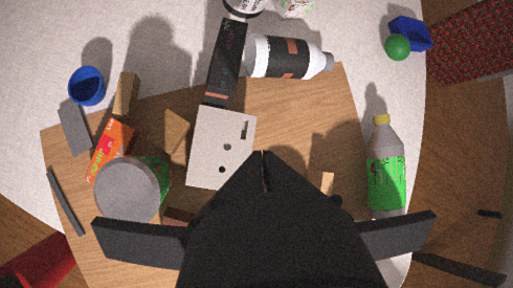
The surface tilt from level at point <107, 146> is 0°.
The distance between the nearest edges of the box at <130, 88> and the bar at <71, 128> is 4.8 cm.
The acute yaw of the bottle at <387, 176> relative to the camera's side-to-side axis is 84°.
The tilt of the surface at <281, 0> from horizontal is 90°.
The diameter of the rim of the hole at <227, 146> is 0.8 cm.
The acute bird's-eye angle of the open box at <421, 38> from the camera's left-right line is 13°.
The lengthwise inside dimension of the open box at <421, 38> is 10.9 cm.
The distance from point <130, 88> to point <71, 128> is 10.3 cm.
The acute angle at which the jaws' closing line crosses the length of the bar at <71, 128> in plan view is 63°.
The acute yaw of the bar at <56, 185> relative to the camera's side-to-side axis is 60°.
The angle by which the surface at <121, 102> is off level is 0°.
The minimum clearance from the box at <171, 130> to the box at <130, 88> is 4.1 cm.
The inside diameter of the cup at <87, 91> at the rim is 4.2 cm.
